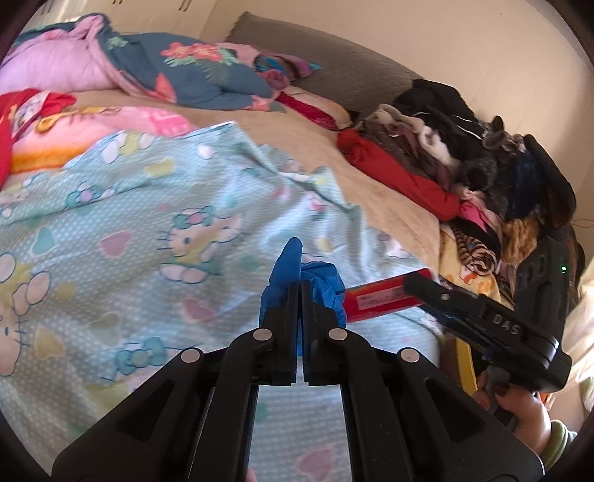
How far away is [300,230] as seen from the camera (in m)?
0.305

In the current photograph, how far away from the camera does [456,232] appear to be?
79.1 centimetres

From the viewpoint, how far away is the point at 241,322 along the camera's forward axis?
0.599ft

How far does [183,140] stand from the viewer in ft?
0.873

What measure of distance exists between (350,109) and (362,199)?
41.13 inches

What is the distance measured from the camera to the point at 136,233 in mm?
189

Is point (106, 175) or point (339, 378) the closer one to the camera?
point (339, 378)

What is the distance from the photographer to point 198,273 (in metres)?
0.189

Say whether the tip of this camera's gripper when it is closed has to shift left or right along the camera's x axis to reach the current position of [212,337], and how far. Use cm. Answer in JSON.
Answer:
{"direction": "left", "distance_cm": 6.5}

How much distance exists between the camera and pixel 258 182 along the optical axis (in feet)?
1.046

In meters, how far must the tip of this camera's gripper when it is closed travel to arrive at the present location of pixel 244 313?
0.083

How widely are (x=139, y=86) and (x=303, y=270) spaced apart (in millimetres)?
747

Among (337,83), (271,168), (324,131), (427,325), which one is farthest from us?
(337,83)

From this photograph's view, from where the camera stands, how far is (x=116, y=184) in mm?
196

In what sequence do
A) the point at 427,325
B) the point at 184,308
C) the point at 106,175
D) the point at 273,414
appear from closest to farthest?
the point at 273,414, the point at 184,308, the point at 106,175, the point at 427,325

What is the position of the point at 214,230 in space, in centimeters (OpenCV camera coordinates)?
(-8.5, -0.5, 22.6)

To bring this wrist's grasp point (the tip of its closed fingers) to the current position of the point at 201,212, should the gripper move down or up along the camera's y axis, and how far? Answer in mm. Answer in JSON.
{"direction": "up", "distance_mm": 61}

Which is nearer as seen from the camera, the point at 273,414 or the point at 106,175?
the point at 273,414

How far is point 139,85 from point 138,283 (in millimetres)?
688

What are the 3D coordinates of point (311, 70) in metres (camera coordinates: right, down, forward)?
(0.098, -1.118, 1.243)

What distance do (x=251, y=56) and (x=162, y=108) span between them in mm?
832

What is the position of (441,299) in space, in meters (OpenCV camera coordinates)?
(0.107, 0.047, 0.140)

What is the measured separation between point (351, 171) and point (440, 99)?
729mm

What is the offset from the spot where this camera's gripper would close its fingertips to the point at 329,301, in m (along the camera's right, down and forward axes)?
(0.020, 0.006, 0.004)

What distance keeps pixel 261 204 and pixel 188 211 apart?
0.097 meters

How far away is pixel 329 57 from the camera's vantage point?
1203 millimetres

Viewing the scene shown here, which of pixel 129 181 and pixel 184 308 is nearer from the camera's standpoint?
pixel 184 308
